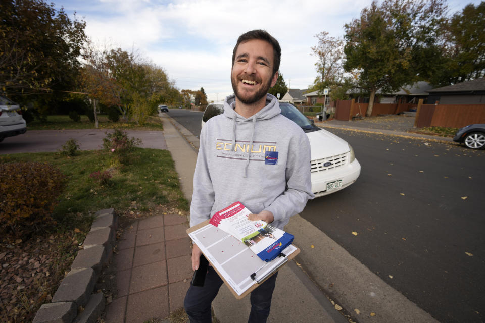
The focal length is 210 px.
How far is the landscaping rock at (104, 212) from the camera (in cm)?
317.4
